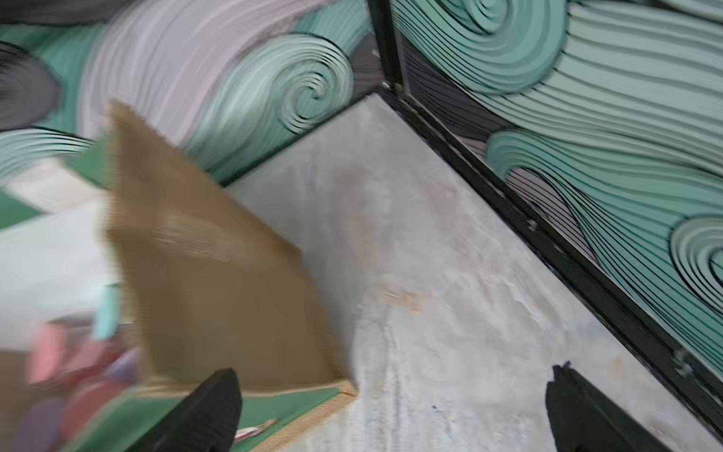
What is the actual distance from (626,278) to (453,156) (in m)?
0.256

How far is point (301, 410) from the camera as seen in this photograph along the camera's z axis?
29.8cm

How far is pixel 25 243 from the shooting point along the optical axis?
25.5 cm

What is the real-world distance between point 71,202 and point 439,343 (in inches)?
13.35

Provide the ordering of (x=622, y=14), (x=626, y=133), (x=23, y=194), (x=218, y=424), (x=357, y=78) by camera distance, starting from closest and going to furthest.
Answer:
(x=218, y=424) < (x=622, y=14) < (x=23, y=194) < (x=626, y=133) < (x=357, y=78)

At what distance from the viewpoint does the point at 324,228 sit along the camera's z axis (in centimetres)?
44.9

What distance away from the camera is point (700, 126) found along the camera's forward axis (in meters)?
0.199

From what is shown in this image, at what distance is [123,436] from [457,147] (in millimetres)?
471

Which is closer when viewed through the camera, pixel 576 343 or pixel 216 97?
pixel 576 343

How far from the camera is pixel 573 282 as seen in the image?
1.148 feet

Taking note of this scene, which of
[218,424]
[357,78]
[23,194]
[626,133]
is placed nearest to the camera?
[218,424]

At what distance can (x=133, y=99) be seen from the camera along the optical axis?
44.1 centimetres

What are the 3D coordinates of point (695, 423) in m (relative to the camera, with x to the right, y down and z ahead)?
(0.303, 0.167, 0.277)

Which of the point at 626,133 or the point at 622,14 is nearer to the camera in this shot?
the point at 622,14

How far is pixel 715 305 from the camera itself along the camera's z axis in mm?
261

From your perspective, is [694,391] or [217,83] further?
[217,83]

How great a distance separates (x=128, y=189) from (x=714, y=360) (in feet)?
1.662

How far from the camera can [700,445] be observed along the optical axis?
0.883 feet

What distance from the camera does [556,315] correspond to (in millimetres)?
337

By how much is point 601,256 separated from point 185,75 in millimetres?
575

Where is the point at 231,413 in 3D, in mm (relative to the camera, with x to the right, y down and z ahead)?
(-37, 51, 99)

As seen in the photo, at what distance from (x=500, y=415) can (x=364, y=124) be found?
16.45 inches

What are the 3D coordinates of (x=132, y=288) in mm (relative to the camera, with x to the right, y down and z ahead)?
(-108, 27, 162)
